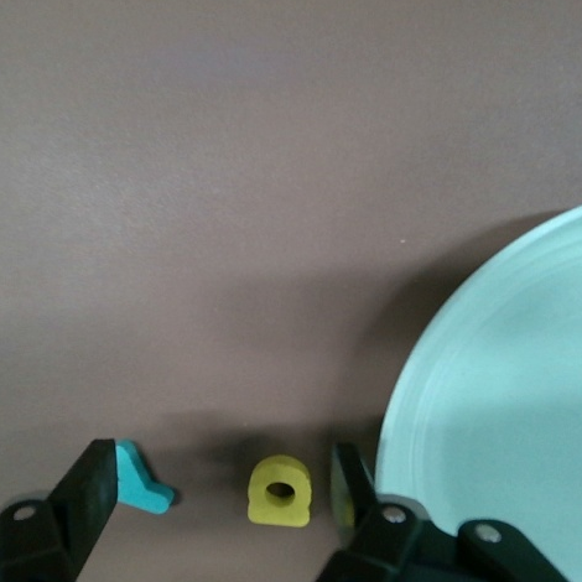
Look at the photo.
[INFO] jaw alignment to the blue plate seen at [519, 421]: right by 0.107 meters; up by 0.009 meters
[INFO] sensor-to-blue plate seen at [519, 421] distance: 0.176 meters
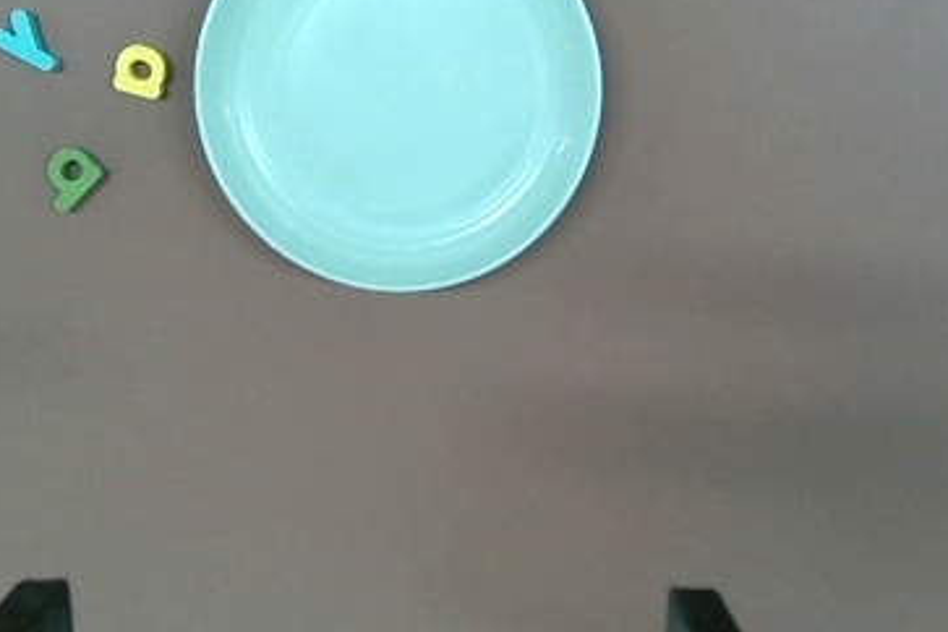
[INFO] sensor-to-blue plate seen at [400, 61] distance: 0.510 meters
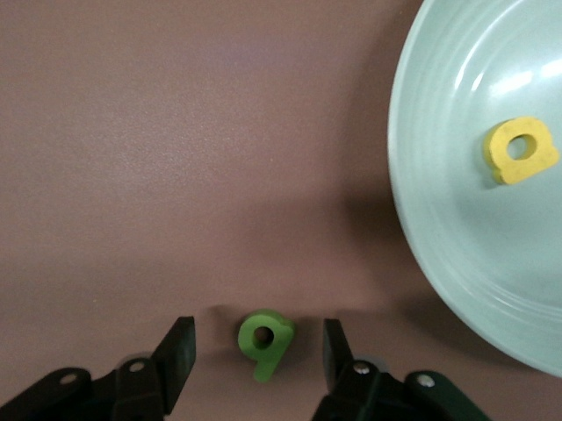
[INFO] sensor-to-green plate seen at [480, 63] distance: 0.143 meters
